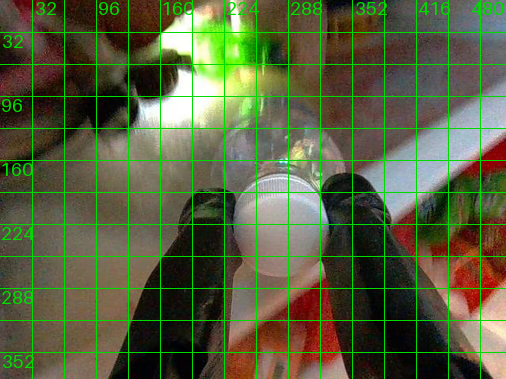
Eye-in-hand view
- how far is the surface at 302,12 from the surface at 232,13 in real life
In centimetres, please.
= 6.5
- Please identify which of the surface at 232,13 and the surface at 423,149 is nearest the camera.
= surface at 423,149
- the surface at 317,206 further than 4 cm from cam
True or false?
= True.
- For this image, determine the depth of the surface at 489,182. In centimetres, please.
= 28.1
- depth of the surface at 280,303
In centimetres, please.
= 11.4
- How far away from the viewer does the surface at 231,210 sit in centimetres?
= 9.1
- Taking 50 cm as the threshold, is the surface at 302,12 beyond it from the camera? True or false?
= False.
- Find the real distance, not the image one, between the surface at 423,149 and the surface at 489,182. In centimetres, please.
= 13.6
